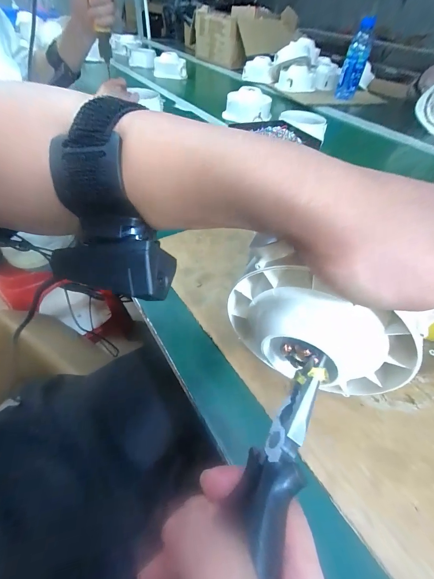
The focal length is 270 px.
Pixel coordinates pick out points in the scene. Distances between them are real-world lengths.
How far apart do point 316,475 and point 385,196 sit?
0.188m

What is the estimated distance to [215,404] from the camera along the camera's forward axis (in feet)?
0.734

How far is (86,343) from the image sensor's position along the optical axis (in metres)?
0.765

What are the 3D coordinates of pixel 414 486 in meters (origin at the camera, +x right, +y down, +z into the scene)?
(0.139, 0.138, 0.187)

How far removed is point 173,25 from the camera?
158.9 cm

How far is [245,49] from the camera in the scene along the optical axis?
1240mm

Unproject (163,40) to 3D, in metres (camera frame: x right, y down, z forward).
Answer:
(-0.331, -1.552, 1.663)

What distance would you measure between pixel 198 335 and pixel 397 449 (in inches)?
7.28

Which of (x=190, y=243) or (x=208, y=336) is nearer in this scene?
(x=208, y=336)

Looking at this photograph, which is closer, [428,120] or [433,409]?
[433,409]

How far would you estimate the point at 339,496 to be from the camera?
18.2 cm

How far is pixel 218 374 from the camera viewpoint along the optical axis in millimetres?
242

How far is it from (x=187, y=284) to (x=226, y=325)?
70 millimetres

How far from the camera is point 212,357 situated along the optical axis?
25.2cm

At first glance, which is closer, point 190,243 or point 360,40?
point 190,243

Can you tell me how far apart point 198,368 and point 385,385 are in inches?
5.84

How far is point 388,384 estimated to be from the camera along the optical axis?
0.600ft

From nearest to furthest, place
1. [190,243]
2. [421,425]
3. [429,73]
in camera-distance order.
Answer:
[421,425] < [190,243] < [429,73]

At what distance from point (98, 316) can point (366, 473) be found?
3.988ft

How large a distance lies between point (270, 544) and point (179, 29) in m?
2.259

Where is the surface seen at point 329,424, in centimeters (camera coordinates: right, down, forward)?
(8.9, 10.7, 21.2)

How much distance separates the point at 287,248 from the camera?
15.9 cm

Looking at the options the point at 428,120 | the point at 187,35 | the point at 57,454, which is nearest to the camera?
the point at 57,454
